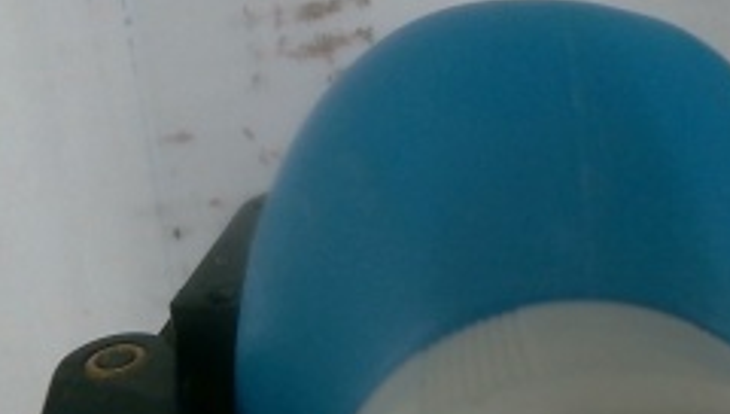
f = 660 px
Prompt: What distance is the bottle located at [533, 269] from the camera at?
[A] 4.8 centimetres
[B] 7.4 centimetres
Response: [B]

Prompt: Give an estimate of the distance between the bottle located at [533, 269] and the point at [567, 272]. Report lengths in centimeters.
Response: 0.4 centimetres

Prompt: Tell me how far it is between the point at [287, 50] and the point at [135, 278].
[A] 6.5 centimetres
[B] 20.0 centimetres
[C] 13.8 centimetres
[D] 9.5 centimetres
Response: [D]

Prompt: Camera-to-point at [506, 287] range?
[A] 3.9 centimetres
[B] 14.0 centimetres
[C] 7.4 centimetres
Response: [C]

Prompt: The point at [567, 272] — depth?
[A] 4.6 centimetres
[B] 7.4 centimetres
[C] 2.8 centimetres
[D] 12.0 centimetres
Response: [B]

